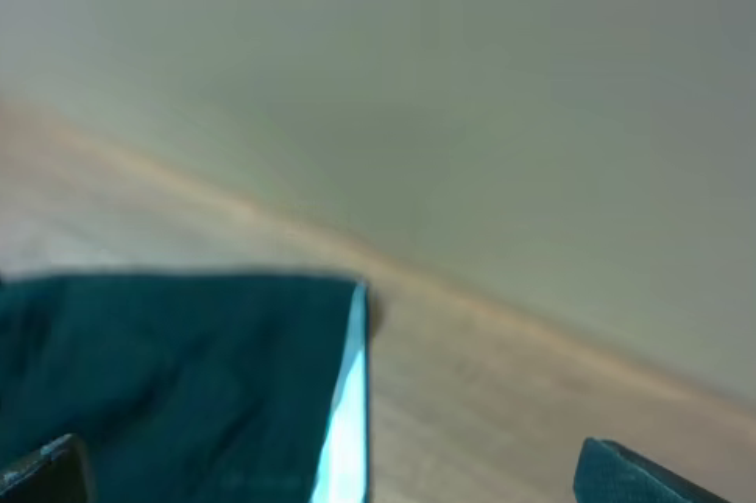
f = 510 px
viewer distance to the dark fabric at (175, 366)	33.3 centimetres
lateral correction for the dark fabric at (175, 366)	left
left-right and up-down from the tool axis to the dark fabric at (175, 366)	left: 11.4 centimetres / down: 12.0 centimetres
